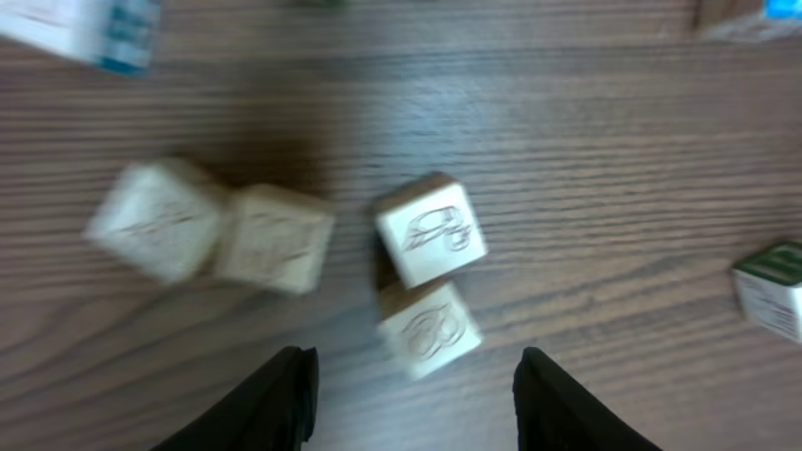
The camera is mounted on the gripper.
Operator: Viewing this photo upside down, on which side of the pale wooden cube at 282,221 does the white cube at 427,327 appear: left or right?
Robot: left
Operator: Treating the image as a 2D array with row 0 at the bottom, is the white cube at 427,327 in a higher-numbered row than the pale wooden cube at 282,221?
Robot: no
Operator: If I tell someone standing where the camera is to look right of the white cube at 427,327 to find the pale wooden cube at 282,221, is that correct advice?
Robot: no
